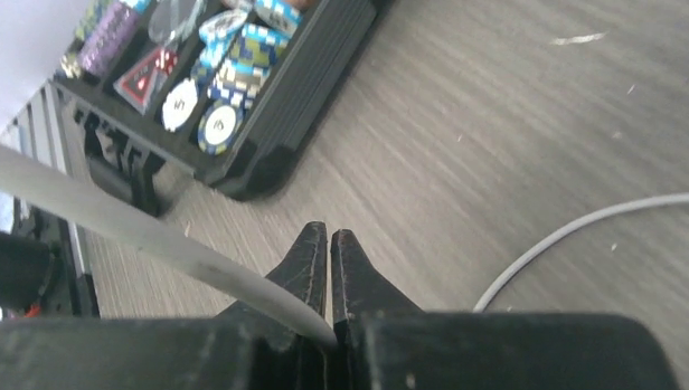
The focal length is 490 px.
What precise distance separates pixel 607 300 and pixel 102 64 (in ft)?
1.412

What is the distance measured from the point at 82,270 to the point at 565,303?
1.285 feet

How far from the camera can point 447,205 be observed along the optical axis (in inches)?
10.31

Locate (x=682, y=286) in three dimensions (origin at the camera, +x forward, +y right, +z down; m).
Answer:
(0.194, 0.135, 0.037)

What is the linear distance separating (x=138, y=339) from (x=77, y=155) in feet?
1.804

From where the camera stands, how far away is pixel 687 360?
0.186 meters

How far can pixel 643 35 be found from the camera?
0.781 feet

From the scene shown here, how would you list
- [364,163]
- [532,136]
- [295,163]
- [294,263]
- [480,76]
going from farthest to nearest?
1. [295,163]
2. [364,163]
3. [480,76]
4. [532,136]
5. [294,263]

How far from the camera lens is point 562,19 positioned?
0.265 m

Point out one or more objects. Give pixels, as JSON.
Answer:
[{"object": "white cable", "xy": [94, 219]}]

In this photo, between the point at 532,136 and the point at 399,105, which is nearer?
the point at 532,136

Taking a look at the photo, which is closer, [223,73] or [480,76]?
[480,76]

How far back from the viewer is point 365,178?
0.297m

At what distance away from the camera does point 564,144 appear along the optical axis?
9.44 inches

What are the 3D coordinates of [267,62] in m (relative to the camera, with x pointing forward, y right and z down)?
(0.301, -0.048, -0.084)

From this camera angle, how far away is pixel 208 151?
1.025ft

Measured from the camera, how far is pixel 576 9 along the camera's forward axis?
0.262m

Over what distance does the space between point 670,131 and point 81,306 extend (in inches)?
16.87
